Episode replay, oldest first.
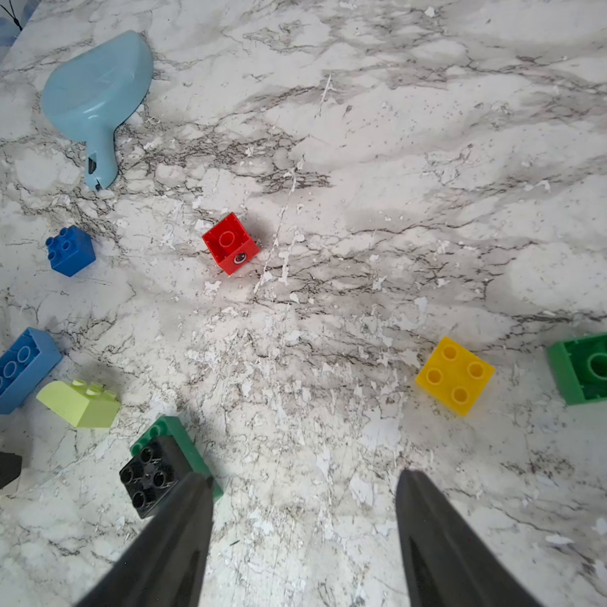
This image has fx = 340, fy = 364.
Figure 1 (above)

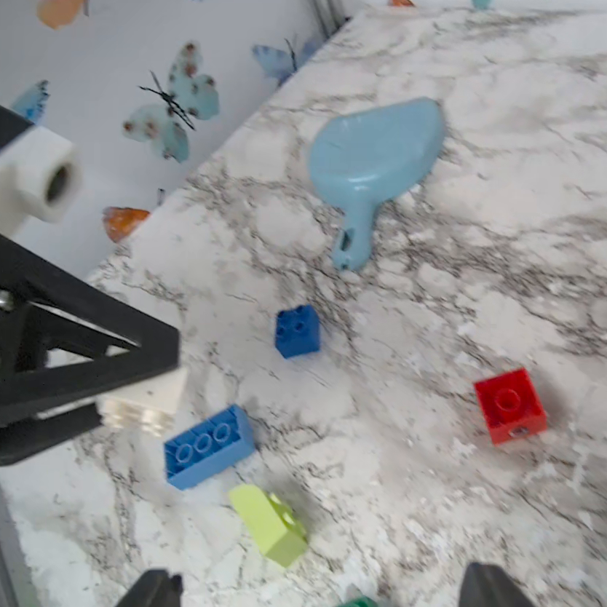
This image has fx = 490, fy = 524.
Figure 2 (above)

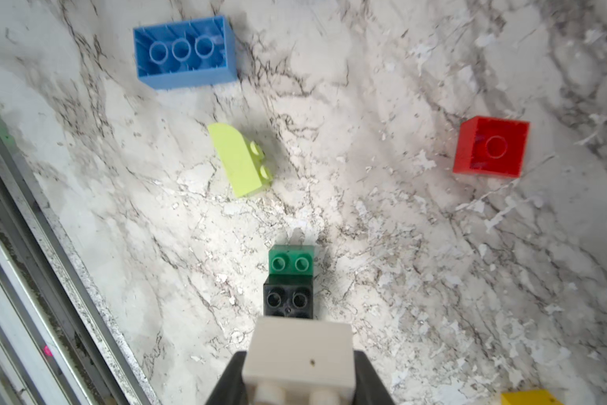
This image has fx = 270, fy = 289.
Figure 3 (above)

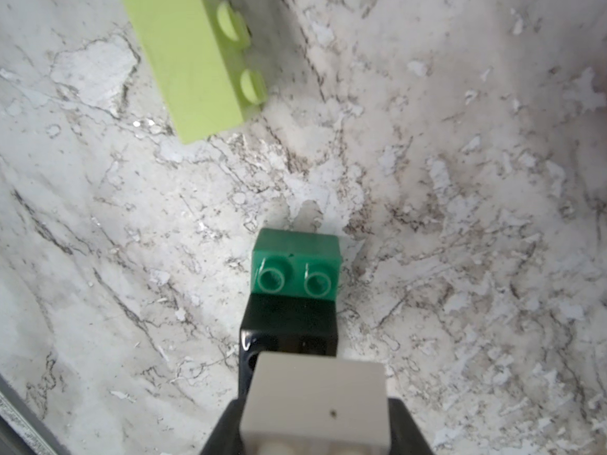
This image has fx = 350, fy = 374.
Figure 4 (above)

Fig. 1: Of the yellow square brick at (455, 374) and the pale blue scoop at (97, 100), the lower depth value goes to the yellow square brick.
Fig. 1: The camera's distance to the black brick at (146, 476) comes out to 21 centimeters.
